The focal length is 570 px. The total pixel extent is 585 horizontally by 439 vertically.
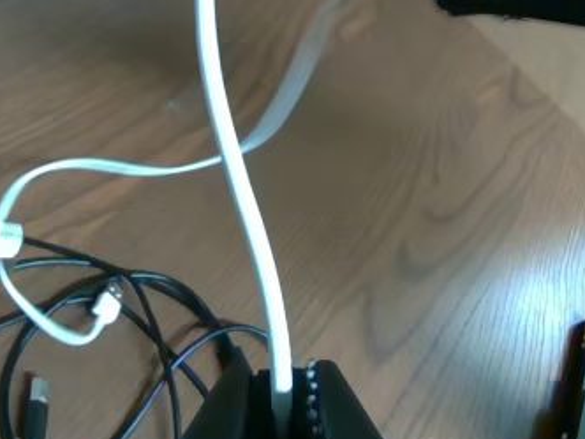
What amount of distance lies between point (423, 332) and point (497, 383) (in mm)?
83

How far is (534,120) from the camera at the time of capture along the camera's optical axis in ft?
2.570

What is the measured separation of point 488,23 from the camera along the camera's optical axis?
829 mm

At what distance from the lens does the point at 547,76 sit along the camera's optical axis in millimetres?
829

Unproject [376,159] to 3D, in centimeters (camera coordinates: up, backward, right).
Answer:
(6.0, -57.0, 8.3)

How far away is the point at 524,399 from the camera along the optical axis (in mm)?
511

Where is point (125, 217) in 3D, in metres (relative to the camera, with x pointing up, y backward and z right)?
(0.002, -0.401, -0.117)

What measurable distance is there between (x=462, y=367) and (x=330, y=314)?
0.436 ft

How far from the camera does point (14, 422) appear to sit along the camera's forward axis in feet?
1.013

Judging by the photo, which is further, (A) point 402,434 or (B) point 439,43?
(B) point 439,43

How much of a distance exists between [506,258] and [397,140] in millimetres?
166

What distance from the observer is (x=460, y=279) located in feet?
1.788

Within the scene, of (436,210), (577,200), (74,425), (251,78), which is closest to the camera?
(74,425)

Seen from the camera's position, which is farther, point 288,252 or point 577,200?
point 577,200

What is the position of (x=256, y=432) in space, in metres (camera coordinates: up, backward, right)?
(-0.030, -0.082, -0.005)

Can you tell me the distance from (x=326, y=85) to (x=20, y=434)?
420 mm

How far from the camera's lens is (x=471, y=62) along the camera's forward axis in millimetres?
775

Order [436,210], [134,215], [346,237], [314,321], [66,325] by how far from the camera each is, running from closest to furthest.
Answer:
[66,325]
[134,215]
[314,321]
[346,237]
[436,210]

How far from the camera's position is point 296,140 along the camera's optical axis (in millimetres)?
526

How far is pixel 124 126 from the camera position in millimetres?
437

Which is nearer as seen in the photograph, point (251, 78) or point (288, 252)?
point (288, 252)

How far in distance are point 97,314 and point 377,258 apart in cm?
24.7

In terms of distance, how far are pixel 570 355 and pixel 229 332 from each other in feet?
1.204
